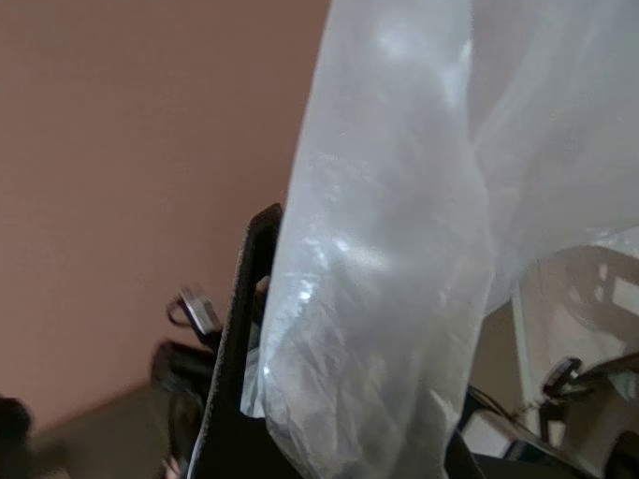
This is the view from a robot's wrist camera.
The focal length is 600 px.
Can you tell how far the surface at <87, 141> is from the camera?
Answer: 73.9 cm.
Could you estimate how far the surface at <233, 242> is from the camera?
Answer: 84.5 cm.
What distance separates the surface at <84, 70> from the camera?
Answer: 71.5 cm.
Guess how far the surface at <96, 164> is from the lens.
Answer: 75.2 cm.
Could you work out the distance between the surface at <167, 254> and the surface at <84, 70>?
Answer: 26.7 cm.
